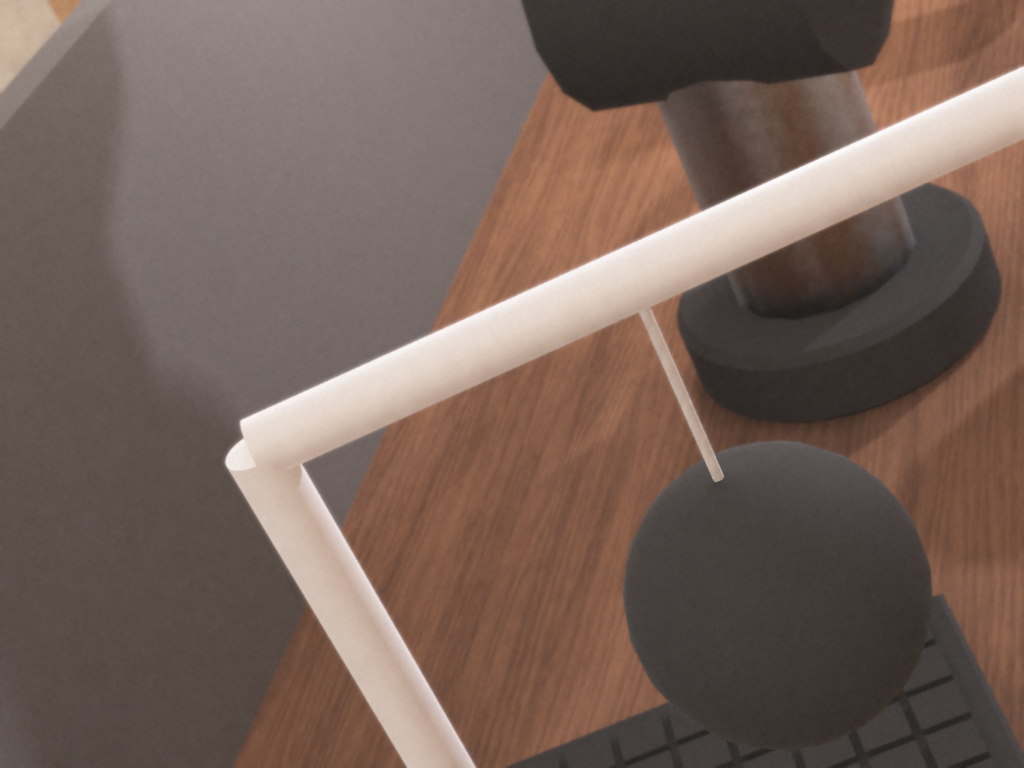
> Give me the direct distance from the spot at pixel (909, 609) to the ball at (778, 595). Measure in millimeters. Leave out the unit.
26
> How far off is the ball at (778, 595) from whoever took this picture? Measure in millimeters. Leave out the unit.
342
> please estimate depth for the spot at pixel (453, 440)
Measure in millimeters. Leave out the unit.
912
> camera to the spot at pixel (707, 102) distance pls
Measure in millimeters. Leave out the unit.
762
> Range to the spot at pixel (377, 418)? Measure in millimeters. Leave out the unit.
334
